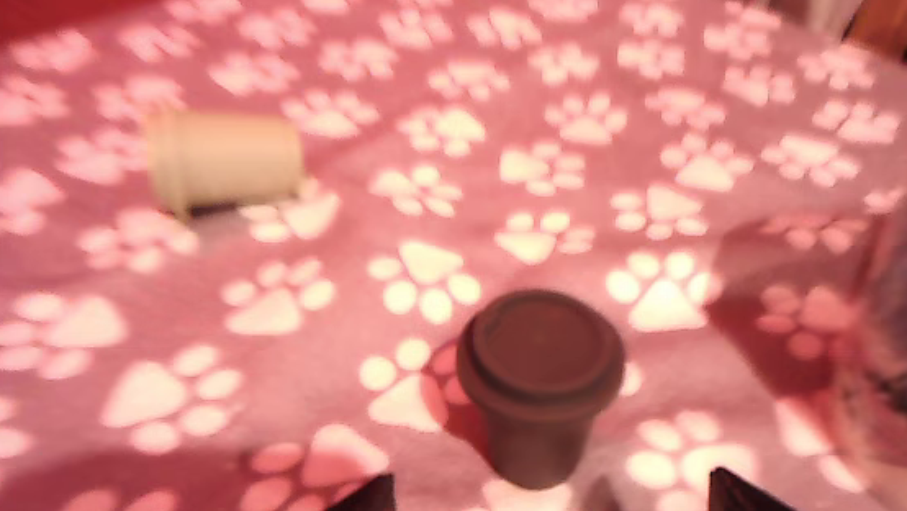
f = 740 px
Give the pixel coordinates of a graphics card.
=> not in this picture
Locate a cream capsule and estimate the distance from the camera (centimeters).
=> (225, 159), 22.5 cm
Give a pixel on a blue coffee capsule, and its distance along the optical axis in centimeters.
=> blue coffee capsule not found
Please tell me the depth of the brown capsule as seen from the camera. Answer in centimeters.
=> 14.5 cm
